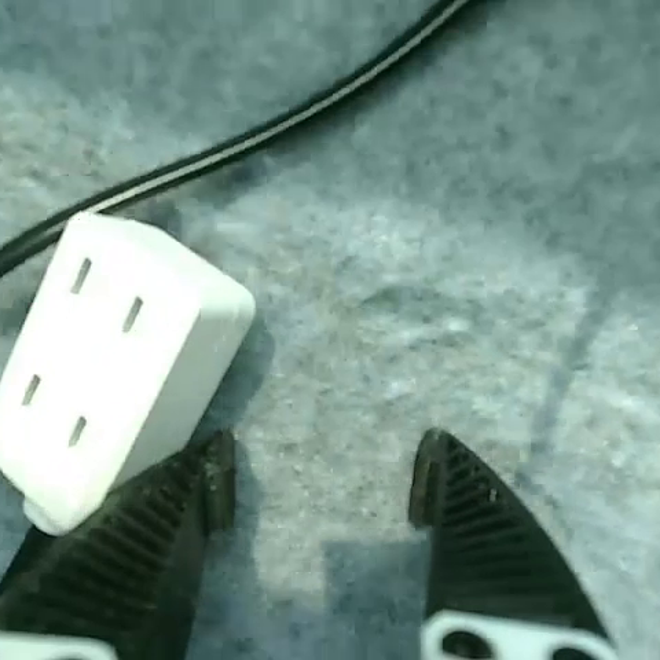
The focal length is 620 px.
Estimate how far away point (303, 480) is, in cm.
12.3
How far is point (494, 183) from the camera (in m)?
0.113
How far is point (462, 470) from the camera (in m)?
0.106
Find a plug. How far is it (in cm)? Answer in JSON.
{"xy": [134, 330], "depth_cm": 9.5}
